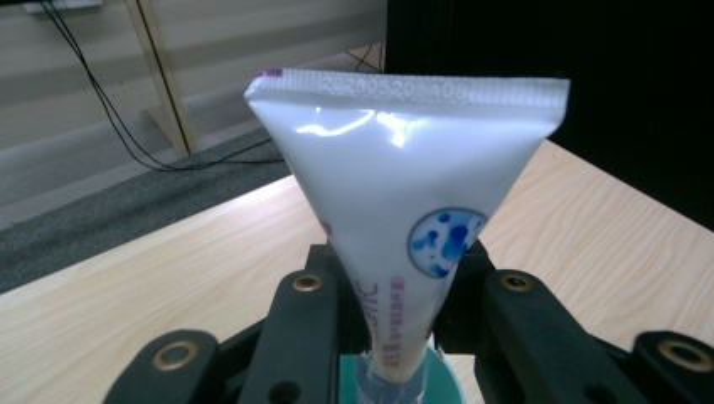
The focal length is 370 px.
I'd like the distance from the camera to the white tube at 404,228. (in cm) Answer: The camera is 6.2 cm from the white tube at 404,228.
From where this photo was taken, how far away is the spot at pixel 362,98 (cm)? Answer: Roughly 5.8 cm.
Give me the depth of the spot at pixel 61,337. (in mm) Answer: The camera is 297 mm from the spot at pixel 61,337.
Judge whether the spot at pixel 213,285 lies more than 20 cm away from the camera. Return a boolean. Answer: true
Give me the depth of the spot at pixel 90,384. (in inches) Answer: Looks like 10.8 in.
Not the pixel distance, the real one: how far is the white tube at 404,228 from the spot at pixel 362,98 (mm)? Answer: It's about 22 mm.
